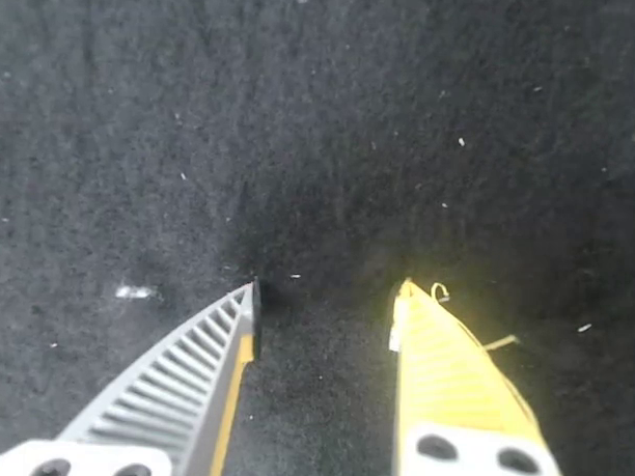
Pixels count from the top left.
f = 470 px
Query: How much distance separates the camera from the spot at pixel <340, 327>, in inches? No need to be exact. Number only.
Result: 5
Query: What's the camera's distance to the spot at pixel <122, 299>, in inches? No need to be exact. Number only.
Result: 5
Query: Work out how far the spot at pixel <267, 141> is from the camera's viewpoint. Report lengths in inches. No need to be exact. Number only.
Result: 5
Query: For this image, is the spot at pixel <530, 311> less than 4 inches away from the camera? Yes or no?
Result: No
